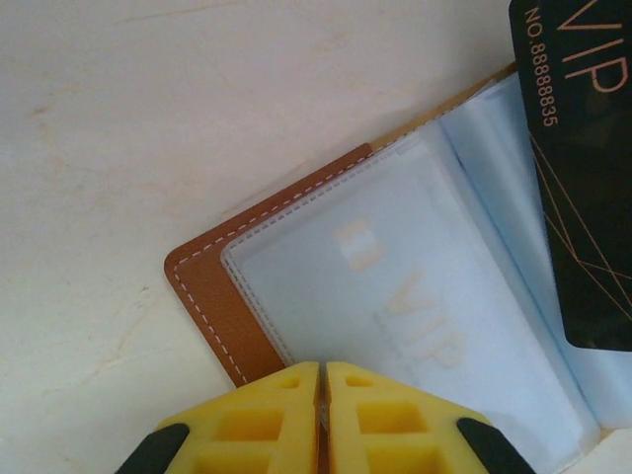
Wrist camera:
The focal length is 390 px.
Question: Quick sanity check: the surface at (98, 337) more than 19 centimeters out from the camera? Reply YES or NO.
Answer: NO

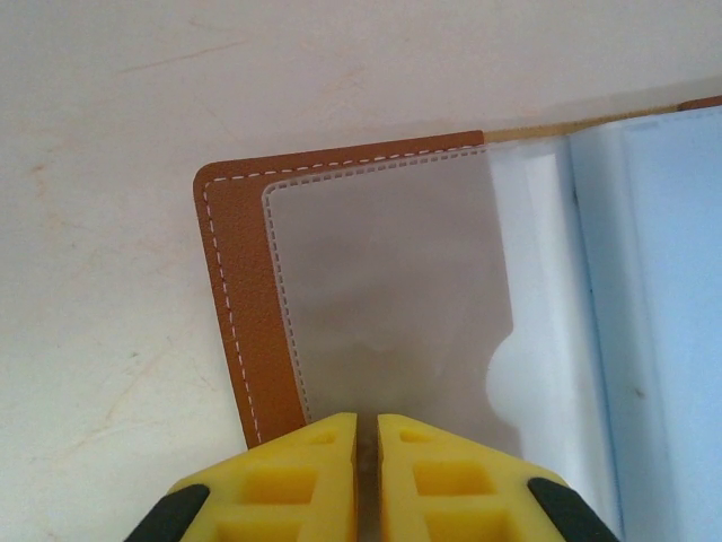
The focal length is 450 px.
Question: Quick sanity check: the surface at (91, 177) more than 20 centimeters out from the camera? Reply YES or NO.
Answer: NO

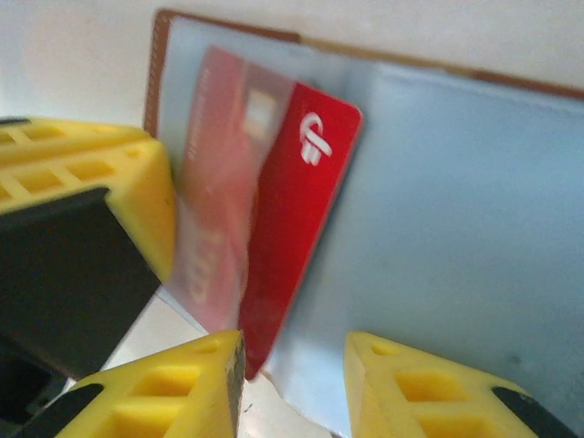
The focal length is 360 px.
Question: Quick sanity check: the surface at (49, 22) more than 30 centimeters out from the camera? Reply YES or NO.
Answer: NO

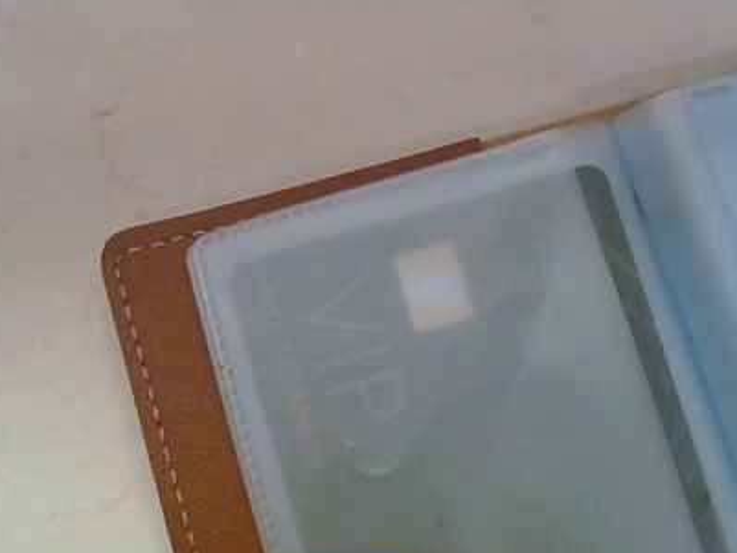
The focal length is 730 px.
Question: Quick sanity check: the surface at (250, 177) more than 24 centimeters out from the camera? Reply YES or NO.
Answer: NO

